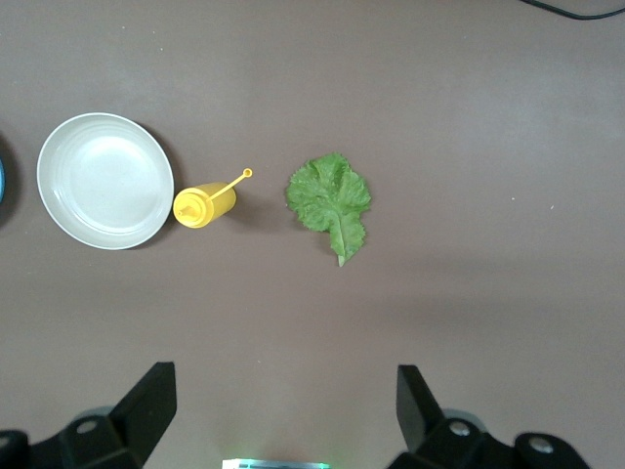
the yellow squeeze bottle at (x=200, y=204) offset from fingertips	left by 0.12 metres, up by 0.06 metres and forward by 0.28 metres
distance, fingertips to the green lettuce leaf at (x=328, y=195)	0.42 metres
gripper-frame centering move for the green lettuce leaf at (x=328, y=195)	right by 0.03 metres and up by 0.07 metres
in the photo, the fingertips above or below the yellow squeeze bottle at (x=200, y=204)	below
